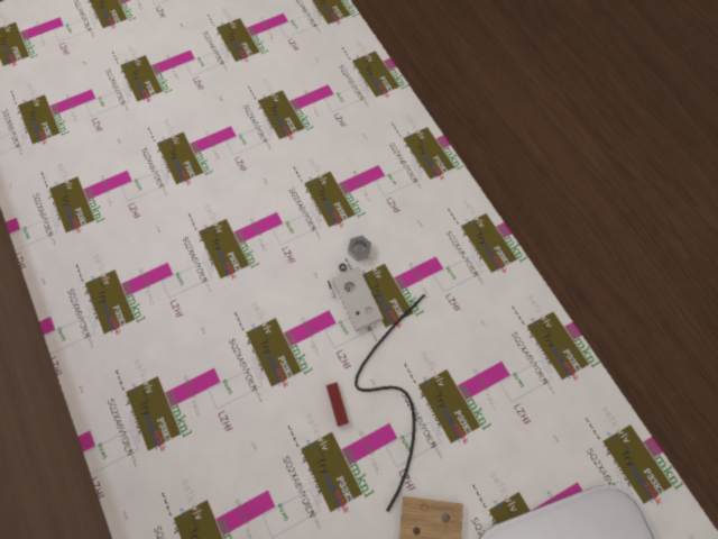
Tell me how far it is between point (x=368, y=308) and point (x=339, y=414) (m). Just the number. 0.188
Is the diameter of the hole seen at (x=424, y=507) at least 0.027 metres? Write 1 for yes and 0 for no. 0
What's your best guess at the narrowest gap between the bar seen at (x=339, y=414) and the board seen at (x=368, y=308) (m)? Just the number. 0.093
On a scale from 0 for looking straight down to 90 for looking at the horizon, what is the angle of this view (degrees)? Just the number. 21
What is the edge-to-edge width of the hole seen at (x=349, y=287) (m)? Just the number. 0.020
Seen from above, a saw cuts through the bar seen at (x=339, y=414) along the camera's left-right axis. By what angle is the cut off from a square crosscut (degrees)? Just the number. 17
